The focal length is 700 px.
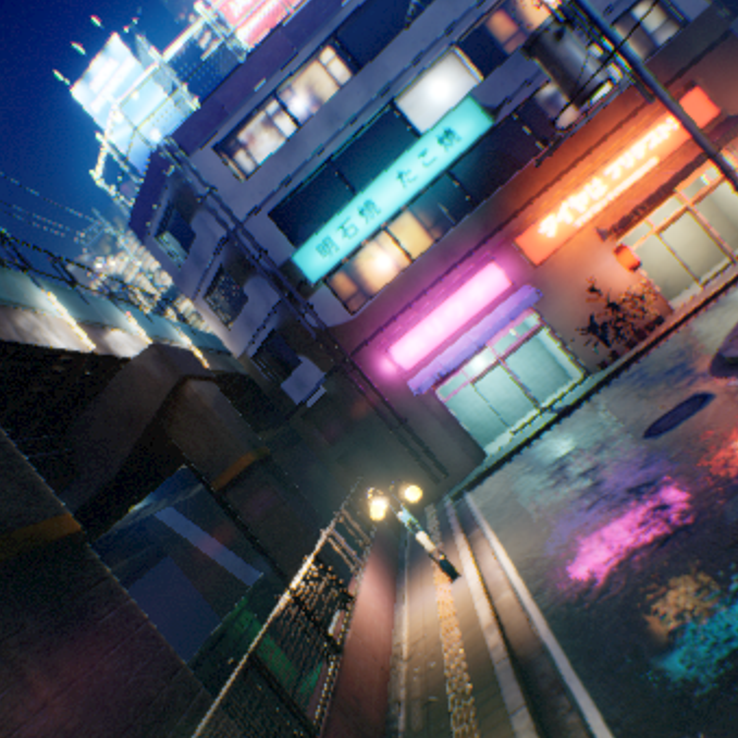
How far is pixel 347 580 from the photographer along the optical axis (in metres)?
19.9

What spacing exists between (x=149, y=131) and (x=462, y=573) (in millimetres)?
21163

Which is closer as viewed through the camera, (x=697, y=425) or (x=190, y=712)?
(x=190, y=712)

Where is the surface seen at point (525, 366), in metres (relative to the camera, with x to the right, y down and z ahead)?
(5.84, 0.13, 27.55)

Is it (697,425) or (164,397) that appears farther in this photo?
(164,397)

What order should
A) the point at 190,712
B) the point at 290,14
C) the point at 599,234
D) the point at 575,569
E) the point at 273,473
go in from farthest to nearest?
1. the point at 290,14
2. the point at 599,234
3. the point at 273,473
4. the point at 575,569
5. the point at 190,712

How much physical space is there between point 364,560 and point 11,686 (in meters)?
9.49

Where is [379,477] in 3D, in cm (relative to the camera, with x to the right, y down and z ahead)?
(33, 419, 2580)

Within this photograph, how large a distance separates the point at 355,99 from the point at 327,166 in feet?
7.49

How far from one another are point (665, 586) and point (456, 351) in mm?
16523

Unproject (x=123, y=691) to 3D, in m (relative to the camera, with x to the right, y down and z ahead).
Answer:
(-2.89, 3.79, 7.49)

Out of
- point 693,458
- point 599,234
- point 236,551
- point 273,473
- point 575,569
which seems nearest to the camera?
point 575,569

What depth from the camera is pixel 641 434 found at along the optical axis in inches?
570

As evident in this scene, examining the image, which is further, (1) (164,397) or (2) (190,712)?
(1) (164,397)

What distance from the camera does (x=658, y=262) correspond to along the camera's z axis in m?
27.5

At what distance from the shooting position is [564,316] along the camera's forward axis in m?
24.5

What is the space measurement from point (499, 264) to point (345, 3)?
10074 millimetres

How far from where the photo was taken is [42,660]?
266 inches

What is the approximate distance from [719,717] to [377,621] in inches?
305

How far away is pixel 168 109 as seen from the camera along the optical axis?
26.7 m

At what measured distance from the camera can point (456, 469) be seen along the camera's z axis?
24.2 metres

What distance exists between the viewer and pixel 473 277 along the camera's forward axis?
80.5 ft

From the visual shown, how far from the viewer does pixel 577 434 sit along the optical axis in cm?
1864
